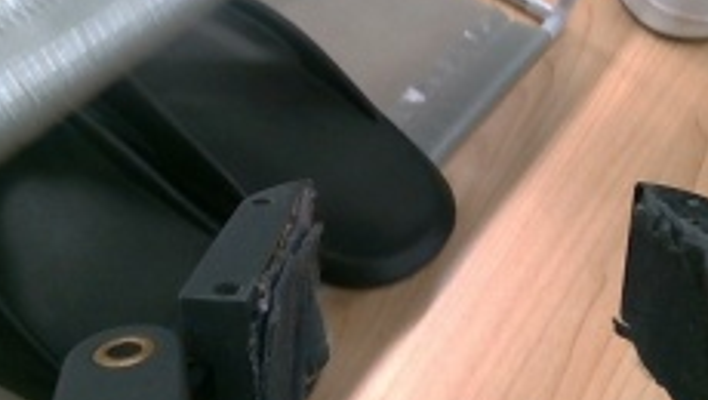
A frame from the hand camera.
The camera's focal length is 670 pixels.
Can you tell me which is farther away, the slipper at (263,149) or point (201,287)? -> The more distant is the slipper at (263,149).
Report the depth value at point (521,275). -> 32.2 centimeters.
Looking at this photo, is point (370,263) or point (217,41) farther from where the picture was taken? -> Point (217,41).
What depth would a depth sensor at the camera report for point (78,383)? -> It's about 6.8 centimeters away.
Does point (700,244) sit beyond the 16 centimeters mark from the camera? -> no
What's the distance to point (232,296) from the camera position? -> Looks like 7.6 centimeters.
